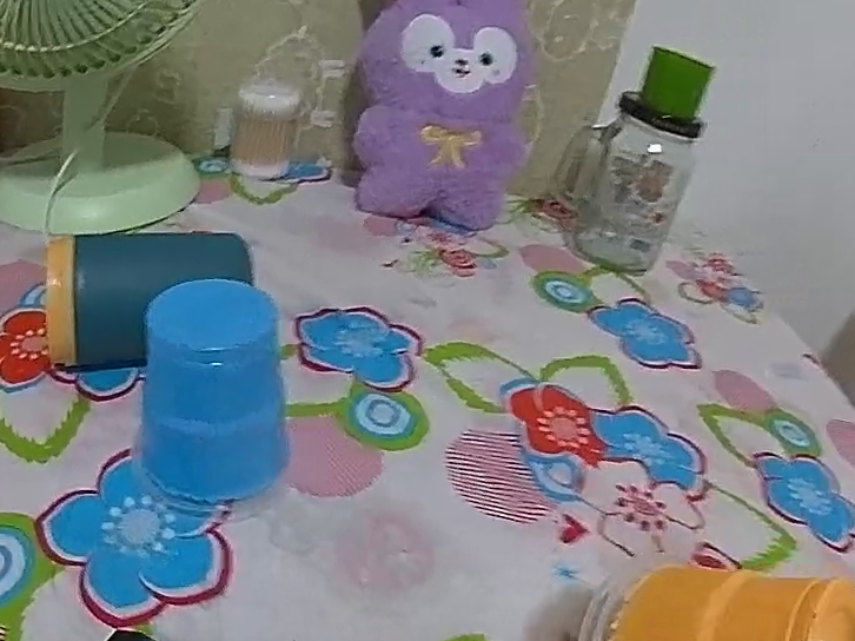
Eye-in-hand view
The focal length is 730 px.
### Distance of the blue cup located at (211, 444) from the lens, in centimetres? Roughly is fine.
About 27 centimetres.

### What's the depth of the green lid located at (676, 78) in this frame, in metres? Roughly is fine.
About 0.49 metres.

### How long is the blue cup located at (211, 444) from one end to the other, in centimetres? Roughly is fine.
About 9 centimetres.

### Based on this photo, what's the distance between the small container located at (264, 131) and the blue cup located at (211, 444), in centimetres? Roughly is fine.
About 38 centimetres.

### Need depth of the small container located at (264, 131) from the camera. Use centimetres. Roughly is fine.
About 55 centimetres.

